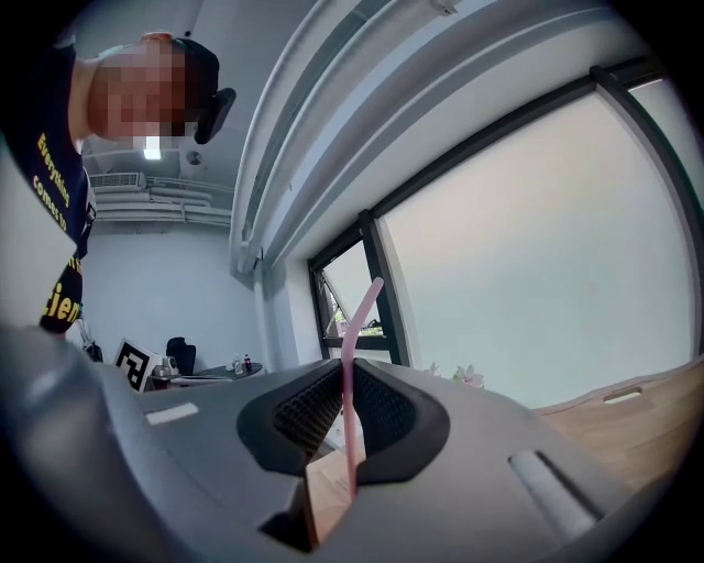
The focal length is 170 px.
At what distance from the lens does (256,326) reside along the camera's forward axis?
2196mm

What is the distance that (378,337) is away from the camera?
1072mm

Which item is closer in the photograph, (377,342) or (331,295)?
(377,342)

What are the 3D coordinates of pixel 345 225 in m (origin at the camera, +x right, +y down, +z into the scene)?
(-0.051, -0.416, 1.284)

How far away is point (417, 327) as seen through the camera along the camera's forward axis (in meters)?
0.939

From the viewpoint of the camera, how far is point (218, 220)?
6.387 feet

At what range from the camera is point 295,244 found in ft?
4.693

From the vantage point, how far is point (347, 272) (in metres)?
1.531

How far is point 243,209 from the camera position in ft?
3.487

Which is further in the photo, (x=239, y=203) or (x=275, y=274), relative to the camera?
(x=275, y=274)

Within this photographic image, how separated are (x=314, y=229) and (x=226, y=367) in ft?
6.277

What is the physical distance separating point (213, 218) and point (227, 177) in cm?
64.5

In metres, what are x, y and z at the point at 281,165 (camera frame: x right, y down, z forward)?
(-0.414, -0.658, 0.819)

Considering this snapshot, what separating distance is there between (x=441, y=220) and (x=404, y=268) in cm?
35.7

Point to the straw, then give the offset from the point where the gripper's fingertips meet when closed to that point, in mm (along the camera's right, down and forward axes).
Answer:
[345,362], offset (3, 2, -4)

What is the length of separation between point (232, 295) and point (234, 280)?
21.9cm

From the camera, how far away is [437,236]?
2.734 ft

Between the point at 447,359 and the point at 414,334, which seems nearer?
the point at 447,359
